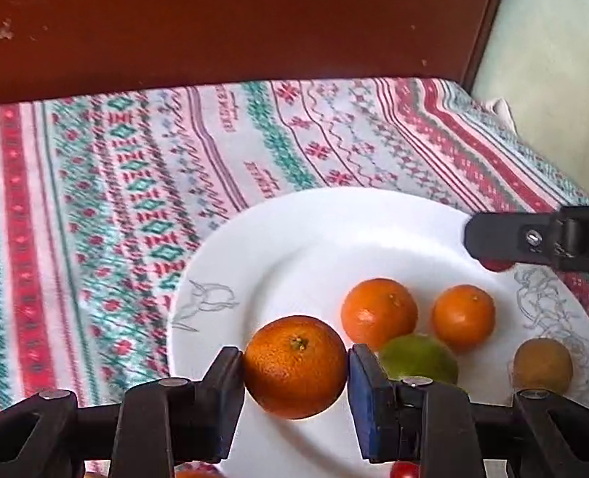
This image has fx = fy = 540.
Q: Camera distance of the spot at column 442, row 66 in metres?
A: around 0.433 metres
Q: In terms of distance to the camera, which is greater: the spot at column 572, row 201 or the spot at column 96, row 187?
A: the spot at column 572, row 201
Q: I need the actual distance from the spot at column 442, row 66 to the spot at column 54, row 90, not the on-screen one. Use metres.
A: around 0.308 metres
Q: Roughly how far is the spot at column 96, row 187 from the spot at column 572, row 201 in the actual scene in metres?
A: around 0.309 metres
